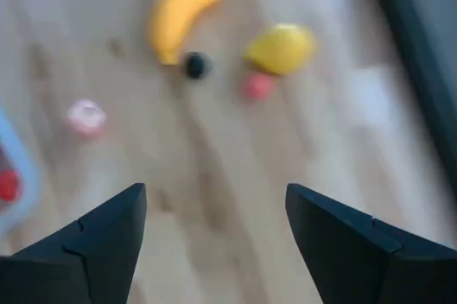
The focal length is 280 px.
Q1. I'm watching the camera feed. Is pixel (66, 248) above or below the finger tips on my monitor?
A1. In the image, pixel (66, 248) is below the finger tips.

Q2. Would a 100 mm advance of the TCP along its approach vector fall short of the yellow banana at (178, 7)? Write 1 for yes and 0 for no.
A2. 1

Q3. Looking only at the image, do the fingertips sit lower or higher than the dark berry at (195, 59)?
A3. In the image, the fingertips appear lower than the dark berry at (195, 59).

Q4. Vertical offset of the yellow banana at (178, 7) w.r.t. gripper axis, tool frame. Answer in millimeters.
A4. Nudge it 83 mm up.

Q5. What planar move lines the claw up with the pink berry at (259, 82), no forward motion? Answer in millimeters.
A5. Shift it 43 mm to the right and 22 mm up.

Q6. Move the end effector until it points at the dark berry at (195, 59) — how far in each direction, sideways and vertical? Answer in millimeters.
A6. Jog 13 mm to the left and 42 mm up.

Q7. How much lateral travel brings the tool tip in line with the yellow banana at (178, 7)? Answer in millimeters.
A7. Something like 27 mm to the left.

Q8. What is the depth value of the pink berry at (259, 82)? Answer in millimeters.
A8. That's 247 mm.

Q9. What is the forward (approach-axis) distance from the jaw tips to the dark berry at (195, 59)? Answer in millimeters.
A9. 157 mm along the approach axis.

